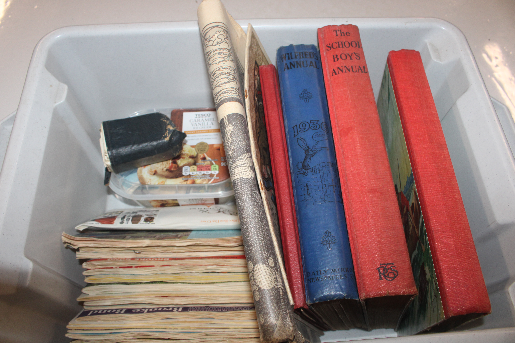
**Measure the width of the small black leather-bound book near [139, 141] from the image. Use inches.**
2.4 inches

**Okay, the small black leather-bound book near [139, 141] versus the blue hardback book near [314, 178]: which one's closer to the camera?**
The blue hardback book

**The small black leather-bound book near [139, 141] to the blue hardback book near [314, 178], how far? Use inches.**
9.1 inches

**Let me know the length of the blue hardback book near [314, 178]. Use inches.**
8.6 inches

